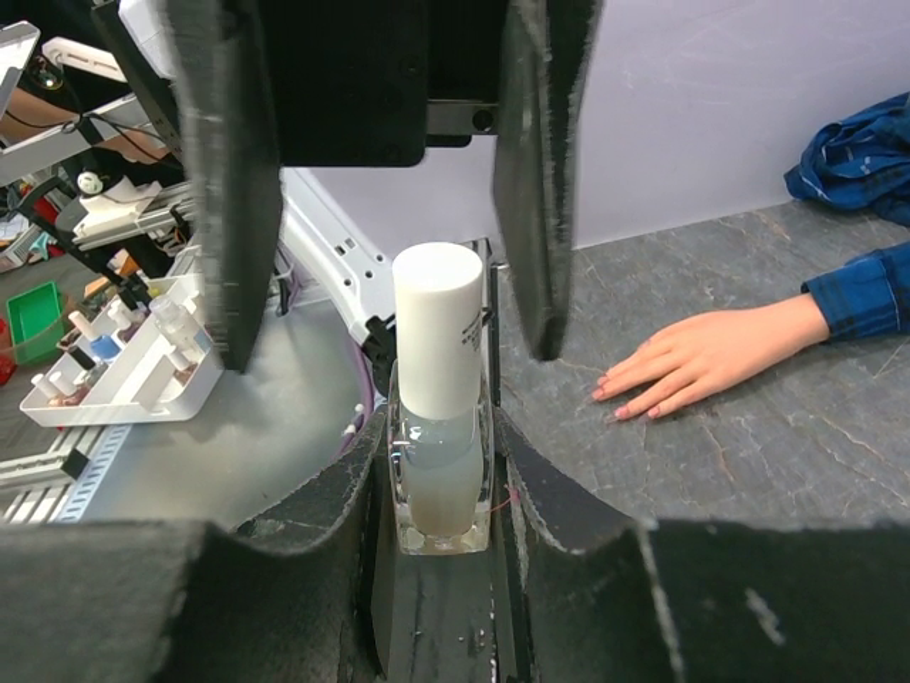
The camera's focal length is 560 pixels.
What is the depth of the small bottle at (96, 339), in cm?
71.6
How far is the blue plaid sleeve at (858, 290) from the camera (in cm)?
46.7
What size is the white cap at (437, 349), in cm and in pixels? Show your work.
Physical span ≈ 3.4 cm
Opposite edges: (437, 244), (437, 419)
Apparent span = 419 - 244 = 175 px
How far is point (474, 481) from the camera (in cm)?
11.6
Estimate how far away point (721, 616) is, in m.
0.036
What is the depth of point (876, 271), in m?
0.450
